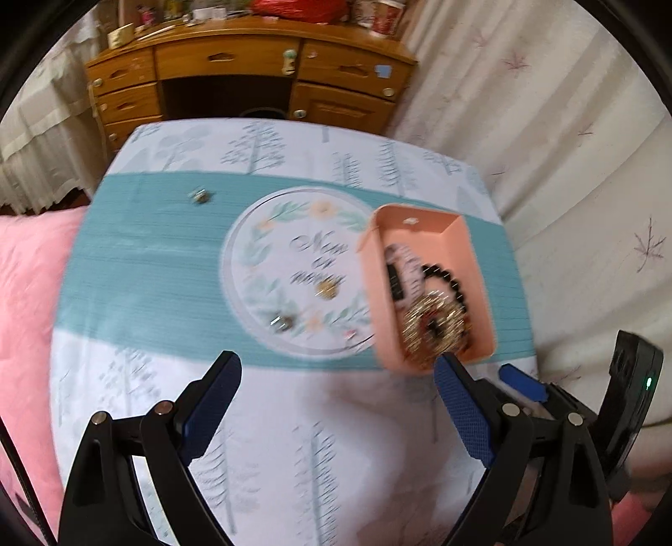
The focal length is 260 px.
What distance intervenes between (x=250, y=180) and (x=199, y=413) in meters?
0.291

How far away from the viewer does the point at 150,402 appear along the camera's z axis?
0.593 ft

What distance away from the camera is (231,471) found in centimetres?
17.7

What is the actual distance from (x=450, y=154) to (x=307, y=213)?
434mm

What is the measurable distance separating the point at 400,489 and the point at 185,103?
3.930 feet

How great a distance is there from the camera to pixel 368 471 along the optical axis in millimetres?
204

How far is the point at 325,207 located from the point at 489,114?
1.408ft

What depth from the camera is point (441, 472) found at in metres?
0.216

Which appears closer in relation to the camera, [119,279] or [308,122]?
[119,279]

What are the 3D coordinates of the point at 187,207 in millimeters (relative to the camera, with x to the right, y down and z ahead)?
(-175, -91, 262)

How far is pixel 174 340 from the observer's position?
0.209 meters

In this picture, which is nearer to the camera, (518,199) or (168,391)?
(168,391)

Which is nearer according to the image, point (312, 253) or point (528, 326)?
point (312, 253)

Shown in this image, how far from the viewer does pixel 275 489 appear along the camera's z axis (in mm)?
180

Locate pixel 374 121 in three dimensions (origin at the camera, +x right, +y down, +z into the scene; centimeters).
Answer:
(14.1, -57.4, 77.1)

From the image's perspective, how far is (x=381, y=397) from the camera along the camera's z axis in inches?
9.32

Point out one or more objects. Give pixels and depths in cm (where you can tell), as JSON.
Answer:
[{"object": "teal band", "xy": [200, 196]}, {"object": "worktop", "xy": [138, 269], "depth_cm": 22.2}]

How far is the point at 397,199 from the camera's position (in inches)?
13.39
